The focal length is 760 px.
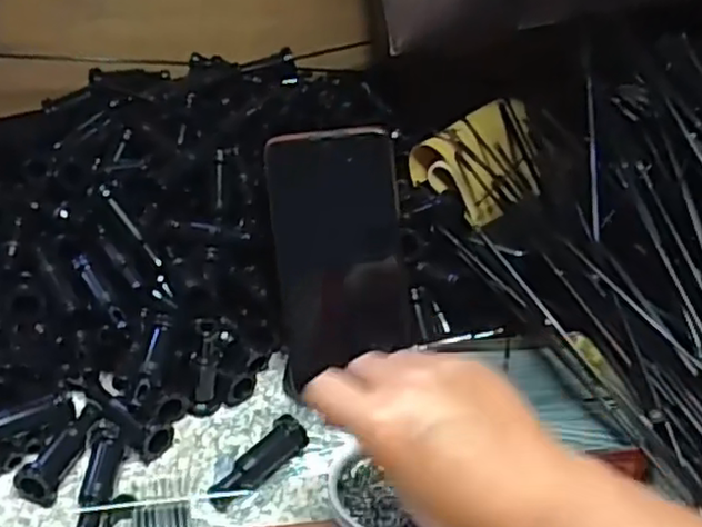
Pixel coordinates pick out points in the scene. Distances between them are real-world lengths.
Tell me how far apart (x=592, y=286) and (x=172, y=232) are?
297mm

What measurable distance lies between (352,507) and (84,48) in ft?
1.446

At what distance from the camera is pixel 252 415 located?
49.7 centimetres

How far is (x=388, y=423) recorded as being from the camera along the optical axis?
1.073ft

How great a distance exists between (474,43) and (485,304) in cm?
21.5

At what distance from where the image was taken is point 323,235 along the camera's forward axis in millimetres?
474

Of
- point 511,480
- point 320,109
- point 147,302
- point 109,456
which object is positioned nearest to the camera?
point 511,480

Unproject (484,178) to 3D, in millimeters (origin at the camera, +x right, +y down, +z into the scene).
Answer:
(104, -66, 594)

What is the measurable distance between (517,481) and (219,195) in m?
0.323

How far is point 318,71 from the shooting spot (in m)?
0.706

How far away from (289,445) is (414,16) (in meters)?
0.335

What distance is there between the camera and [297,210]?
470mm

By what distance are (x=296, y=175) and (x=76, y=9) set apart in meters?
0.292

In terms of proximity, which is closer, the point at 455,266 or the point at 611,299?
the point at 611,299

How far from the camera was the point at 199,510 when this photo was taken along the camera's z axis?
43.2 centimetres

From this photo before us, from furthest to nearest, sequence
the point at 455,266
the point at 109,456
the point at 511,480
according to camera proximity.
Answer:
the point at 455,266 > the point at 109,456 > the point at 511,480

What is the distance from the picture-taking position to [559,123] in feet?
1.926

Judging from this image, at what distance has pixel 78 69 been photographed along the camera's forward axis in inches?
25.26

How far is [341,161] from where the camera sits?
18.26 inches

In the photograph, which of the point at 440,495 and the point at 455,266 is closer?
the point at 440,495

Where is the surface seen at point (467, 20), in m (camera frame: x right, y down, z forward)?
(0.091, -0.191, 0.601)

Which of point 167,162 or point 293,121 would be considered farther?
point 293,121

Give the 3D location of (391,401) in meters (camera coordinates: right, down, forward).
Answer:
(0.018, 0.060, 0.332)
